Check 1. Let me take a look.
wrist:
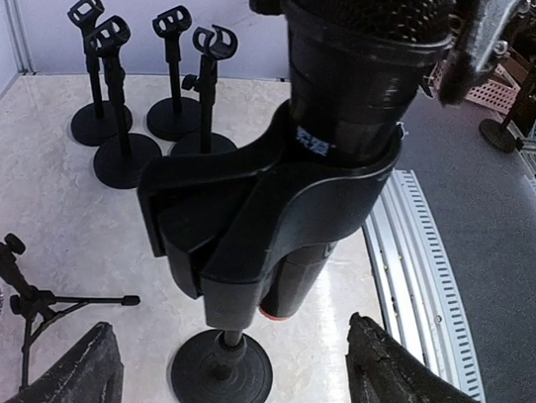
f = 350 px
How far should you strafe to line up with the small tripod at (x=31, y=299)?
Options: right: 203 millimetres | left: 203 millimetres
left: 203 millimetres
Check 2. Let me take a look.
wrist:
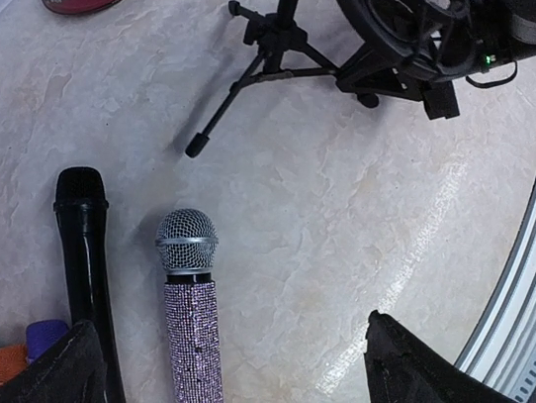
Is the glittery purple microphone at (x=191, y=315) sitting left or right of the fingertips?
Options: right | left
left
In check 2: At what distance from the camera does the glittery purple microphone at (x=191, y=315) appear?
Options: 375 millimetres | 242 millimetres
242 millimetres
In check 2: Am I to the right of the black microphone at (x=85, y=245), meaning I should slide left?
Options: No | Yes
Yes
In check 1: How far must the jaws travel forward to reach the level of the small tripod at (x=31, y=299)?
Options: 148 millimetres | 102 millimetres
148 millimetres
